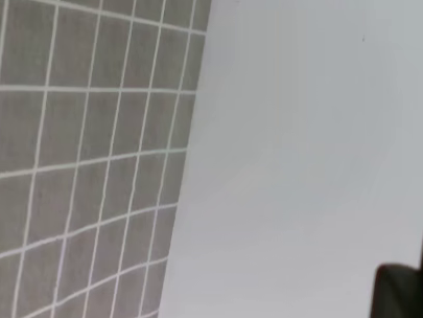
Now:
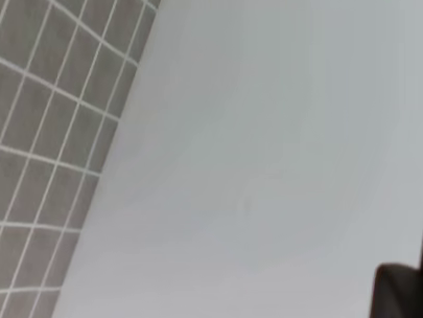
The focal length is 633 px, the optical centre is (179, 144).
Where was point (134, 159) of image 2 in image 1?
[238, 11]
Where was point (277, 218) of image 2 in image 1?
[399, 43]
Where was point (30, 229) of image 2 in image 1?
[148, 98]
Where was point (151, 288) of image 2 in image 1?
[275, 136]
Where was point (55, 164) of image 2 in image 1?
[160, 30]
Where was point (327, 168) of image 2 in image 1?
out of view
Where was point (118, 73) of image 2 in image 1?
out of view
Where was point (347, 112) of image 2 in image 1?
out of view
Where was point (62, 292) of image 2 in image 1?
[189, 153]
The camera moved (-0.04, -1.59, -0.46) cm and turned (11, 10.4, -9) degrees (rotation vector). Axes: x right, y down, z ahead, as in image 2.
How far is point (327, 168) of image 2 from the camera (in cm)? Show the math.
In image 1: out of view, so can't triangulate
Depth ≈ 40.3 cm
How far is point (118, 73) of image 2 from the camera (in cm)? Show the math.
In image 1: out of view, so can't triangulate
Depth ≈ 49.0 cm
